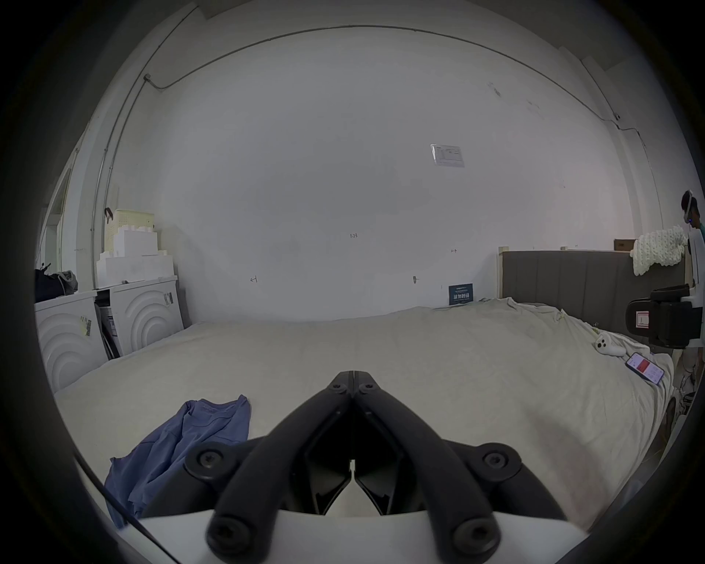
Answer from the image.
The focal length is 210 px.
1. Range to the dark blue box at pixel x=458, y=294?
121.0 centimetres
